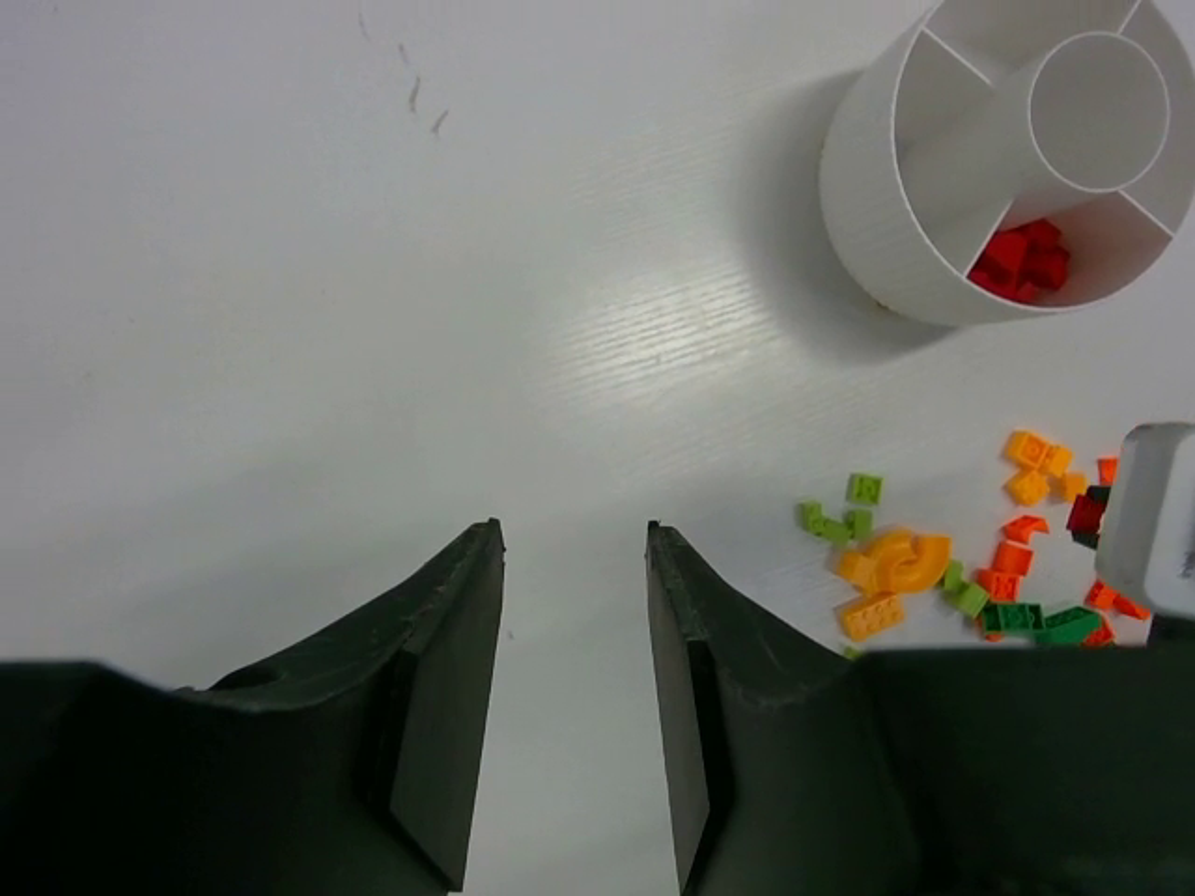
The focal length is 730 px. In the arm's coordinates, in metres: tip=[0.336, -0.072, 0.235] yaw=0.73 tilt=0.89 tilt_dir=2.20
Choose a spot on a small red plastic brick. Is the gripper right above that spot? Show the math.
Small red plastic brick: at (1014, 559)
Where the gripper would land: (532, 489)
Gap right in the picture ~ 0.271 m
Gap up in the picture ~ -0.042 m
Picture right, in the arm's axes = (cos(yaw), sin(yaw)) = (cos(0.73), sin(0.73)) = (0.745, 0.667)
Picture up, in the arm's axes = (-sin(yaw), cos(yaw)) = (-0.667, 0.745)
Move = gap right * picture right + gap up * picture up = 0.271 * (0.745, 0.667) + (-0.042) * (-0.667, 0.745) = (0.230, 0.149) m
Goal = tip + move = (0.336, -0.072) + (0.230, 0.149) = (0.566, 0.077) m
Length of the move = sqrt(0.230**2 + 0.149**2) = 0.274 m
Lined up (within 0.02 m)? 0.274 >= 0.02, so no
